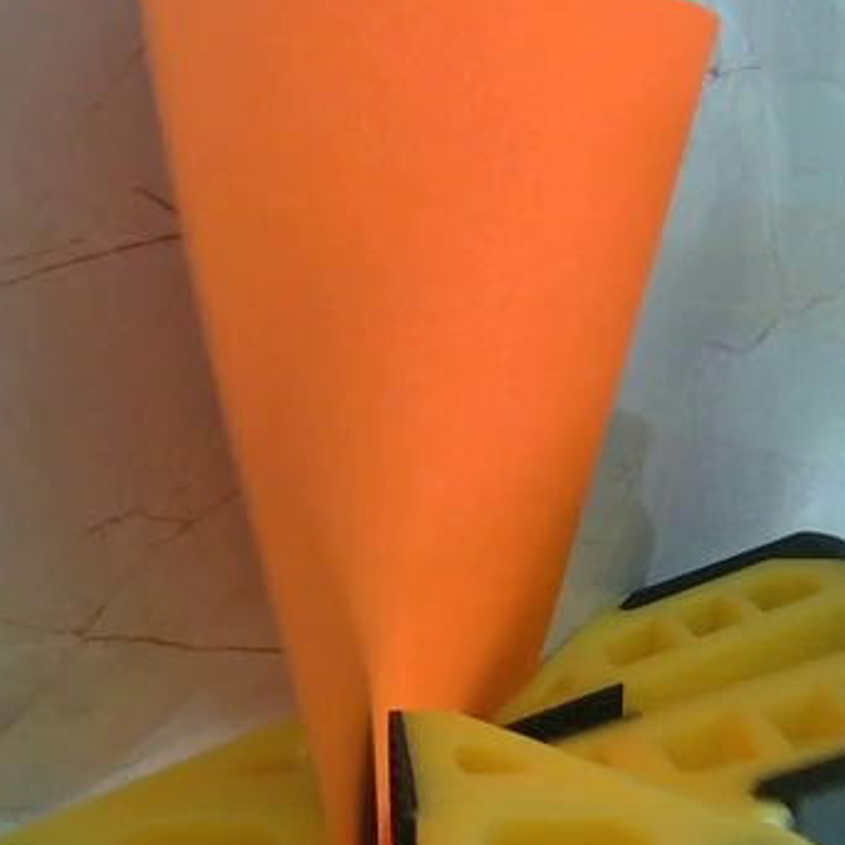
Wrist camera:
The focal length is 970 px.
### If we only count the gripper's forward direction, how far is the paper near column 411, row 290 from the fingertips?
0.033 m.

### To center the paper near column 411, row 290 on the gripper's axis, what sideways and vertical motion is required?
0.004 m right / 0.036 m up.

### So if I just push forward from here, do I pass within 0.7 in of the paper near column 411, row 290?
Nope.

